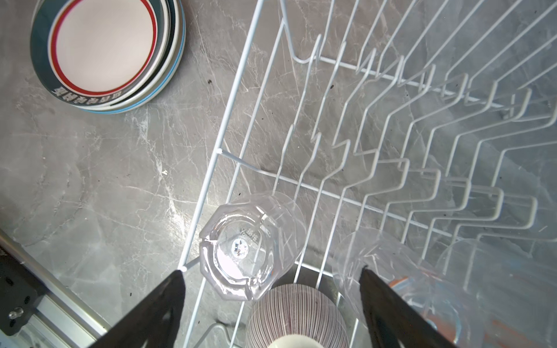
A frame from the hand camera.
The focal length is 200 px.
[request] Tell me the along-axis distance from the gripper's tips to the dish rack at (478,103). In millimetres, please.
[reply] 189 mm
[request] In this picture, the dish rack is left of the gripper or right?
[reply] right
